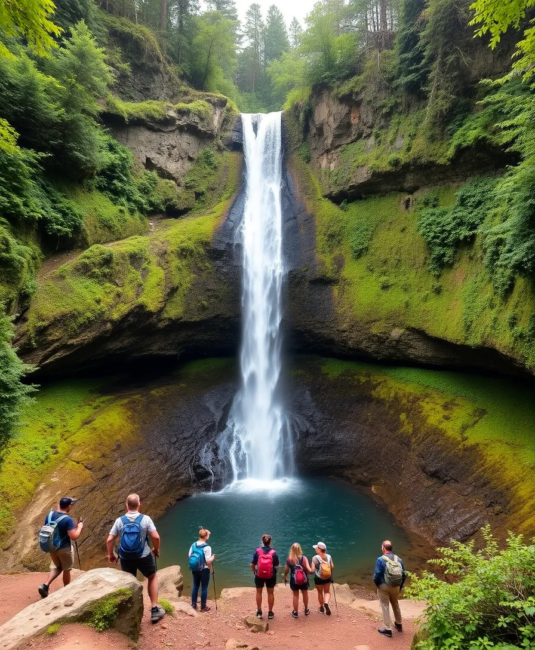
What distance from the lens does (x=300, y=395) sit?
1938cm

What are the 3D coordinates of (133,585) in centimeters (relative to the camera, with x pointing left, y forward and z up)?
(166, 457, -322)

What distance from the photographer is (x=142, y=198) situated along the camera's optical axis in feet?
65.7

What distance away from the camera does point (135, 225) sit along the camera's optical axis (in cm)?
1911

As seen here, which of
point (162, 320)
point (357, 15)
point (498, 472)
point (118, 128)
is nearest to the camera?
point (498, 472)

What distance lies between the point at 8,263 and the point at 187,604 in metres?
10.3

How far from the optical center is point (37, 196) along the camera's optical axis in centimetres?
1368

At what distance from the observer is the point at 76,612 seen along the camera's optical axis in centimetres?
420

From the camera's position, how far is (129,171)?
1970cm

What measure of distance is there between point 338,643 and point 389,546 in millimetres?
1676

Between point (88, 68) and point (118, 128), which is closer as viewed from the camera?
point (88, 68)

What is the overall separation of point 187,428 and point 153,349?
4103 millimetres

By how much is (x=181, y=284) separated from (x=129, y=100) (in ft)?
44.1

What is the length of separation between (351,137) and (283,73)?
15.6 meters

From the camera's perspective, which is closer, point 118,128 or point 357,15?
point 118,128

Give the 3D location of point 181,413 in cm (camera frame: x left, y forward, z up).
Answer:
(415, 1780, -427)

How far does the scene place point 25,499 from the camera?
36.6 ft

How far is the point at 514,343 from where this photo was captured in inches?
446

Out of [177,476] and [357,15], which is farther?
[357,15]

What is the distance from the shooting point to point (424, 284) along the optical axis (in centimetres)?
1620

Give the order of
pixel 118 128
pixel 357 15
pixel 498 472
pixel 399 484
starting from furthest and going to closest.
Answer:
pixel 357 15 → pixel 118 128 → pixel 399 484 → pixel 498 472

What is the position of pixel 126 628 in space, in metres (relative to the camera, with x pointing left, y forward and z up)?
(1.67, 4.38, -3.59)

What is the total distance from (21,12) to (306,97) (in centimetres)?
2156
